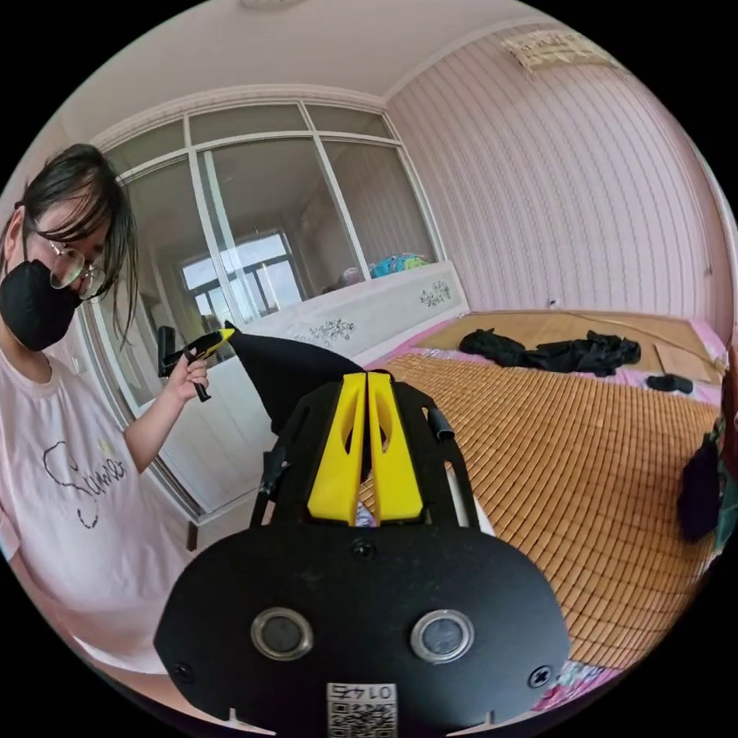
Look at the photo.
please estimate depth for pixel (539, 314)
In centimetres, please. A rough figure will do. 123 centimetres
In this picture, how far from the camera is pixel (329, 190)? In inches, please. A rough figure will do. 54 inches
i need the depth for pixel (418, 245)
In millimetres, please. 2020 millimetres
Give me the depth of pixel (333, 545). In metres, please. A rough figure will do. 0.04 metres
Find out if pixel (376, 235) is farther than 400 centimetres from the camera no
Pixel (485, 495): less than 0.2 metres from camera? no
